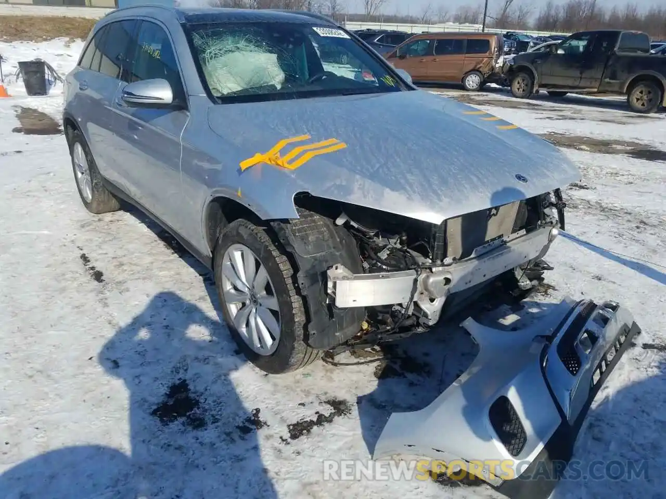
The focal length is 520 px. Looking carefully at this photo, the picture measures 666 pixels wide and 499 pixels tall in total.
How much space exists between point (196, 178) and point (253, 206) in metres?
0.61

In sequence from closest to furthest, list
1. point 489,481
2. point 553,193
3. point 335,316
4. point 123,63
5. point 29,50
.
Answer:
point 489,481 < point 335,316 < point 553,193 < point 123,63 < point 29,50

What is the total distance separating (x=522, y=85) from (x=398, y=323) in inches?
571

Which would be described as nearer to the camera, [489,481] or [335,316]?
[489,481]

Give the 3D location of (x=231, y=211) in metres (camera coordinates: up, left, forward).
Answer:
(0.22, 0.58, 2.96)

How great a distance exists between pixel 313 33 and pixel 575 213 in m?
3.29

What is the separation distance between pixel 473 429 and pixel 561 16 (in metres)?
87.0

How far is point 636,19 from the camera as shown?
72.1 meters

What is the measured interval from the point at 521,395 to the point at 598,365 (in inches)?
23.1

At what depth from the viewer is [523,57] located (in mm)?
14914

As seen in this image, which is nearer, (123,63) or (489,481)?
(489,481)

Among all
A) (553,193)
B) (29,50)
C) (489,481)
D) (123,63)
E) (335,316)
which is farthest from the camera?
(29,50)

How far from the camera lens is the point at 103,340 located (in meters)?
3.18

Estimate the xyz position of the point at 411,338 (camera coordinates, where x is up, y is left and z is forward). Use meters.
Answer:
(-0.55, -0.49, 3.24)

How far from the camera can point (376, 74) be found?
154 inches

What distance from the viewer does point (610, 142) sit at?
356 inches

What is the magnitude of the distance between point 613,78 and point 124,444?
1425 centimetres

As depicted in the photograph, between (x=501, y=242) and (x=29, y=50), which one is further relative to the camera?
(x=29, y=50)

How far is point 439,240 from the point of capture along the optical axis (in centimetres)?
243

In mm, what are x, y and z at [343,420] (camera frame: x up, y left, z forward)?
(-847, -53, 2590)

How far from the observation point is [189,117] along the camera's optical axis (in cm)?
303

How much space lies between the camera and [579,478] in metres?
2.26

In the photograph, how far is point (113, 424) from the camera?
2.53 metres
